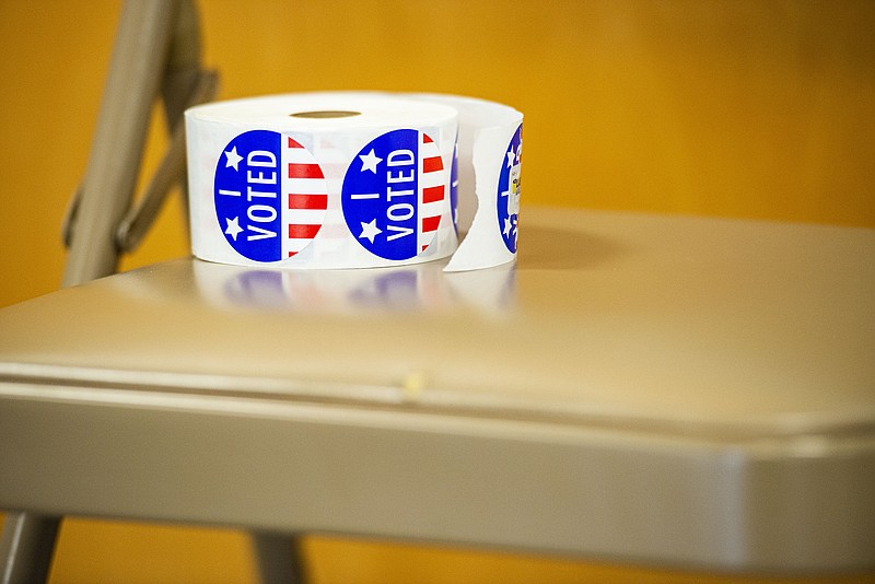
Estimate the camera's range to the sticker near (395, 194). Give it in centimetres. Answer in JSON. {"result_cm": 63.0}
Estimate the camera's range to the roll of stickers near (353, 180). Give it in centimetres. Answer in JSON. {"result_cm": 62.2}
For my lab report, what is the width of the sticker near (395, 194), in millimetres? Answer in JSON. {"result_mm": 51}
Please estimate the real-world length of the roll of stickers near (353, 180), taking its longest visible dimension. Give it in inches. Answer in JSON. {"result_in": 5.1}
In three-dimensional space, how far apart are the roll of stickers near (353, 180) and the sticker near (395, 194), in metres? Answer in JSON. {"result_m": 0.018}
